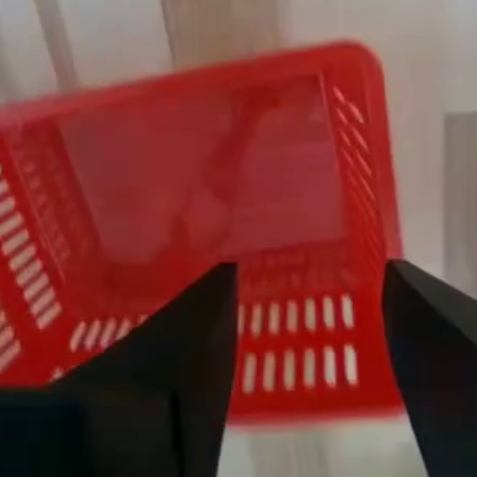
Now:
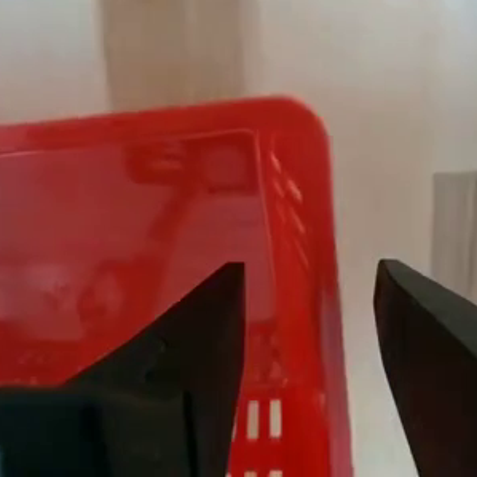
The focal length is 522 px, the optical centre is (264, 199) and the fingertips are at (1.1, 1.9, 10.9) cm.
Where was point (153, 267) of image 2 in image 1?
[228, 192]
